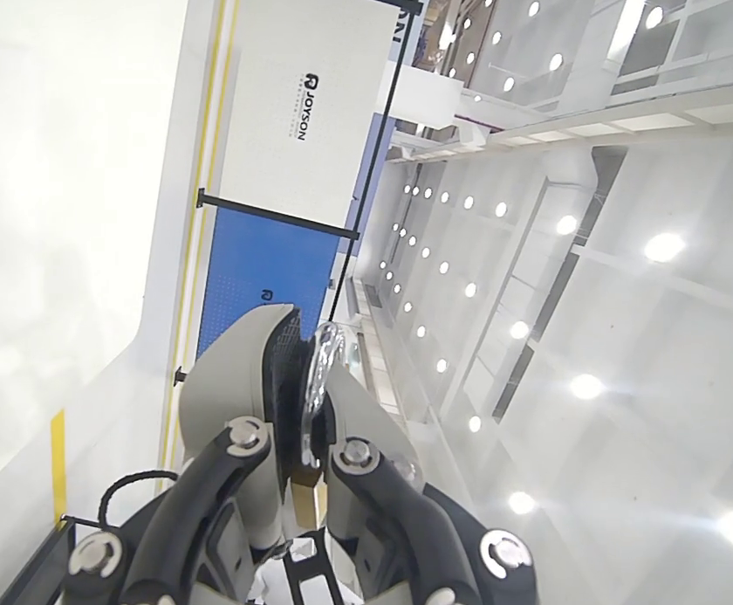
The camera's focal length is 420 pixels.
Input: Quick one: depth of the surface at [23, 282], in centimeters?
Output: Approx. 29.1 centimeters
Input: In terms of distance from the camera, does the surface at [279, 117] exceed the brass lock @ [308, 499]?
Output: Yes
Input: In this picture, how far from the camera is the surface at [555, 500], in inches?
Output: Approx. 193.9 inches
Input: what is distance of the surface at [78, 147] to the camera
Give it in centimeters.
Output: Approx. 32.7 centimeters
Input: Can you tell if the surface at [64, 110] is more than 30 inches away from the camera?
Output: No
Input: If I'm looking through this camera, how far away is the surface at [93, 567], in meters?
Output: Approx. 0.061 meters
